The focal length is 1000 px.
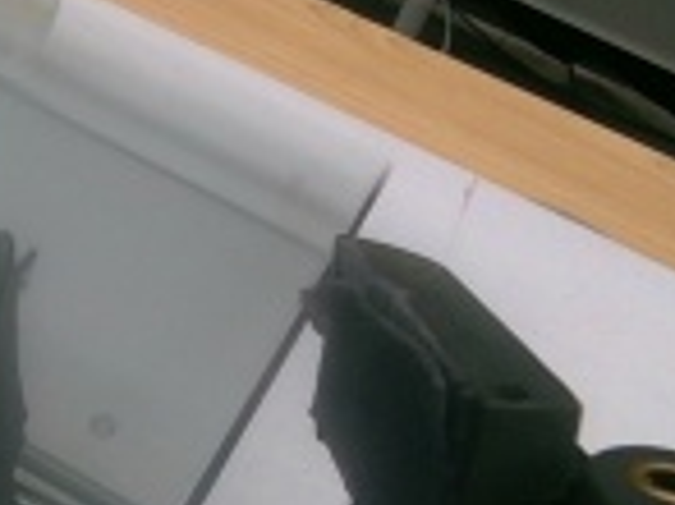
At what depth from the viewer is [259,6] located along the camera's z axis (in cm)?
33.9

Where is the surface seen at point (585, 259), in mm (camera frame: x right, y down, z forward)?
(56, 2, 256)

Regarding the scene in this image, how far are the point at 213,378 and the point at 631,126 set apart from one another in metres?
1.767

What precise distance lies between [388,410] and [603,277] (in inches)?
6.93

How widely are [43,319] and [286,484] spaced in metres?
0.052

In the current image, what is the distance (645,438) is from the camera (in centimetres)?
21.6

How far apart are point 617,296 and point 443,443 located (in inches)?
7.15

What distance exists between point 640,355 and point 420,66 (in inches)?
5.65

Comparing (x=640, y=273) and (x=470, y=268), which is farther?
(x=640, y=273)

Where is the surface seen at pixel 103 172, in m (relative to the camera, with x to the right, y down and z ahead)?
(-0.051, -0.018, 0.214)

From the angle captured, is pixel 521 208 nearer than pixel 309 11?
Yes

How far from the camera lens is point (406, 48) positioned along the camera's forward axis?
1.158ft

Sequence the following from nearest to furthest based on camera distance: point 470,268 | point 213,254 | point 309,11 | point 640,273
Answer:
1. point 213,254
2. point 470,268
3. point 640,273
4. point 309,11

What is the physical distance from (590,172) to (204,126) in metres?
0.139

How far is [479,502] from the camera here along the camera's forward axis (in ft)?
0.251

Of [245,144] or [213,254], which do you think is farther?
[245,144]

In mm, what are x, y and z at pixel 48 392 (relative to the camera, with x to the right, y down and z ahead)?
(-49, 24, 165)

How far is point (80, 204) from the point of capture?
0.204m

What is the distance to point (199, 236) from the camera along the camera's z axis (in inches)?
8.29

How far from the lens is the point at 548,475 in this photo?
7.7 cm

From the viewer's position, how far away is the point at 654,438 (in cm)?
21.7

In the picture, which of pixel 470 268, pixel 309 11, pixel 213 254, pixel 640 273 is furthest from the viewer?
pixel 309 11

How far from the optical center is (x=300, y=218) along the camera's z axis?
228mm
